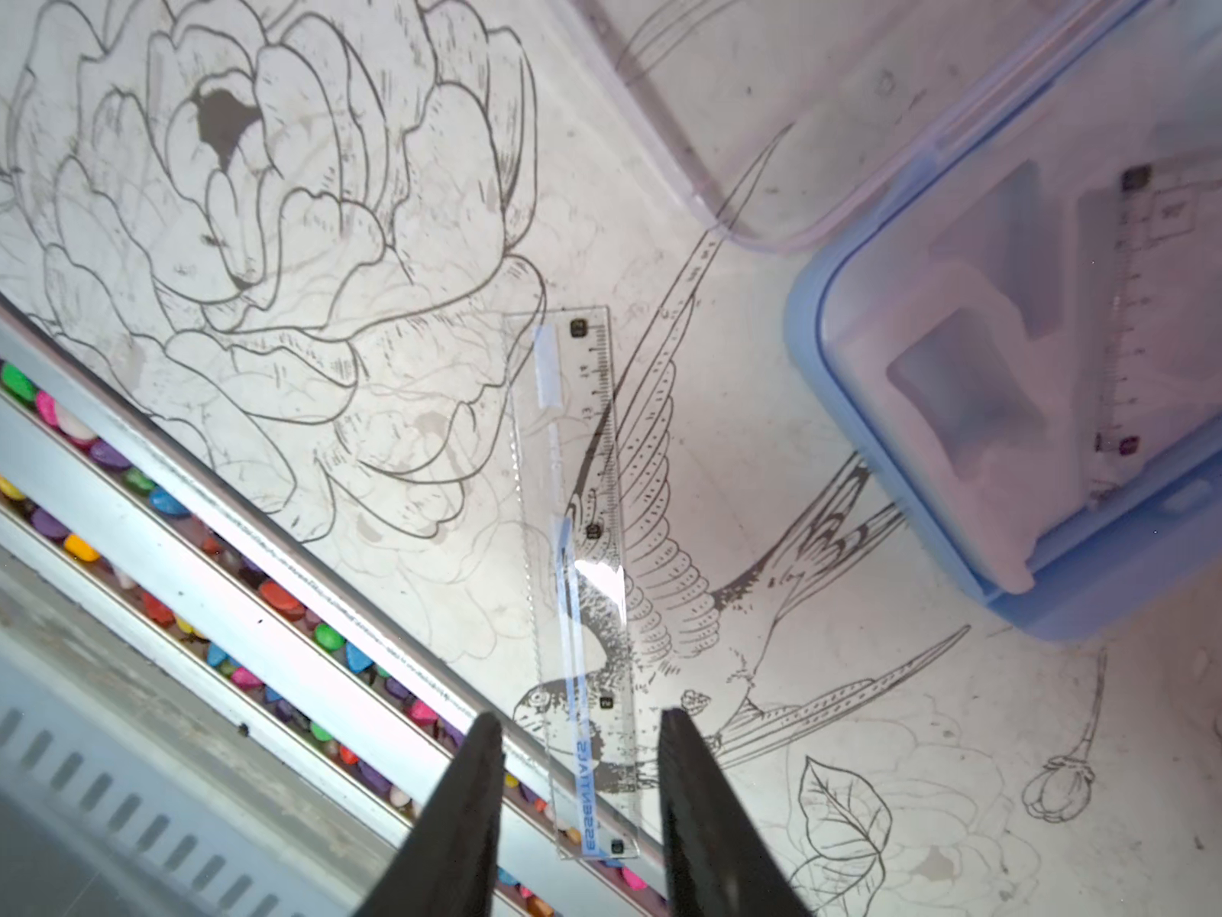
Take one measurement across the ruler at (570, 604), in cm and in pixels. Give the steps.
True span ≈ 16.1 cm
Opposite edges: (553, 312), (585, 857)
Span in pixels = √((585 − 553)² + (857 − 312)²) = 546 px
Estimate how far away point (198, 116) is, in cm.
12.2
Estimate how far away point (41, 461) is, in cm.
14.5
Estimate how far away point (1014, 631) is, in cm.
14.1
